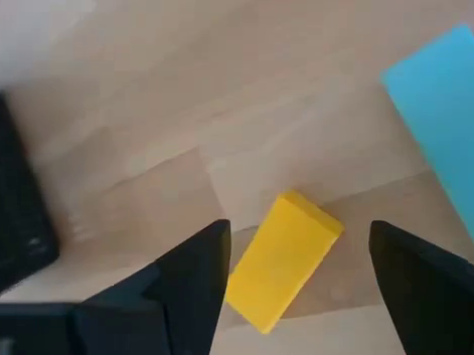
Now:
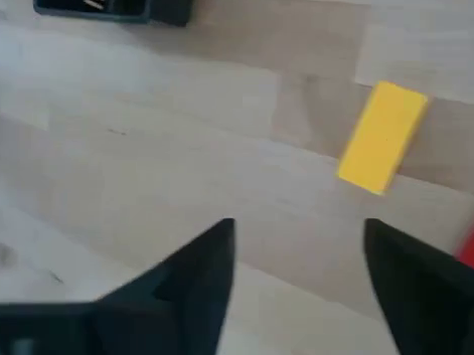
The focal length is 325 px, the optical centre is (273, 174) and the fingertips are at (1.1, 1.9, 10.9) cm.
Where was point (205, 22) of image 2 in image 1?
[76, 239]
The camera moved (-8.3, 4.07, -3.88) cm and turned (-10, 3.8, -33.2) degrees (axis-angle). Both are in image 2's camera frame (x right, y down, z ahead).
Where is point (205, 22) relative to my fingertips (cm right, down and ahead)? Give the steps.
In image 1: (76, 239)
Lens distortion: small
With the camera's turn undone = (76, 239) rotated by (10, -3.8, 33.2) degrees = (56, 55)
Disparity in x = 56 - 205 = -149 px
Pixels from centre = 56 - 273 = -217 px
Depth = (focal length × move right - pixels from centre × move ahead) / disparity = (325 × (-8.3) - (-217) × (-3.88)) / (-149) = (-2697.5 - 841.96) / (-149) = -3539.46 / (-149) = 23.8 cm
Right of the camera = (x - centre x) × depth / focal length = (205 - 273) × 23.8 / 325 = -5.0 cm
Down from the camera = (y - centre y) × depth / focal length = (22 - 174) × 23.8 / 325 = -11.1 cm
Offset = (right, down, depth) - fingertips = (-5.0, -11.1, 23.8) - (1.1, 1.9, 10.9) = (-6.1, -13.0, 12.9) cm
Would closing now pinch that exact spot? no
